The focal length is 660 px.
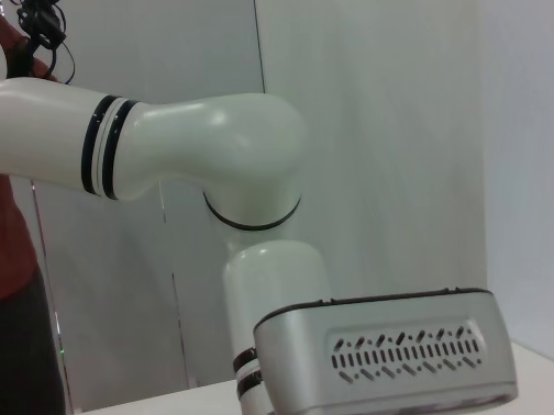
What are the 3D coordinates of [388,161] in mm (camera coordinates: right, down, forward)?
(235, -96, 1401)

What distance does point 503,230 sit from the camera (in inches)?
31.58

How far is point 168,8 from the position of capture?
198.5 centimetres

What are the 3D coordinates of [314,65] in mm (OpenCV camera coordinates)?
(97, -366, 1707)

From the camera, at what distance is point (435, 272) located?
128.8 cm

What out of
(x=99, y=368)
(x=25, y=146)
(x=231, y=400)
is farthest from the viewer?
(x=99, y=368)

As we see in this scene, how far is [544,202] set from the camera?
0.73 metres

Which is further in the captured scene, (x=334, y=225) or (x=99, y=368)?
(x=99, y=368)

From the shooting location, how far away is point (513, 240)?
0.79 metres

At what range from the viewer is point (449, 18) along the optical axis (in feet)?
3.73

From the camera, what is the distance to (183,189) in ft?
6.82

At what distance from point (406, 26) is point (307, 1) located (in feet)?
1.64

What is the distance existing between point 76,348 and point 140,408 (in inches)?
57.64

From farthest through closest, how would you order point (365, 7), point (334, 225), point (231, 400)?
point (334, 225) > point (365, 7) > point (231, 400)

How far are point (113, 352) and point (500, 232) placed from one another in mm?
1580

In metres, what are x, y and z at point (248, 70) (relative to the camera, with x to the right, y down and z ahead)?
(-0.087, -0.427, 2.074)

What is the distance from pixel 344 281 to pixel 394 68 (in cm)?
61.3

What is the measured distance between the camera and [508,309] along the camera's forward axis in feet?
2.67

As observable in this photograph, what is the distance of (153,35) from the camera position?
1990mm

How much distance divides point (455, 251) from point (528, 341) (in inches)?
17.22

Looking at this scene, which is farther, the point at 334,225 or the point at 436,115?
the point at 334,225

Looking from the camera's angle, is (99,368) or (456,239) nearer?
(456,239)

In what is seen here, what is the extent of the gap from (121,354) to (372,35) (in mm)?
1296
